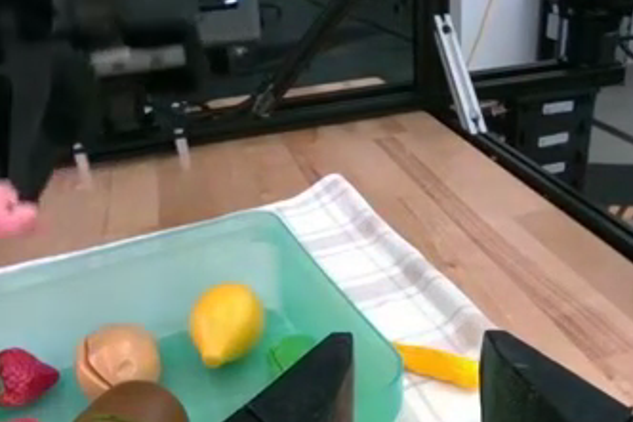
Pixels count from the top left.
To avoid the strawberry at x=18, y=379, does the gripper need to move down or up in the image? Up.
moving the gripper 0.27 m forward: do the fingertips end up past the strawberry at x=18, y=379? Yes.
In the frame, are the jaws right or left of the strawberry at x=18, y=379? Right.
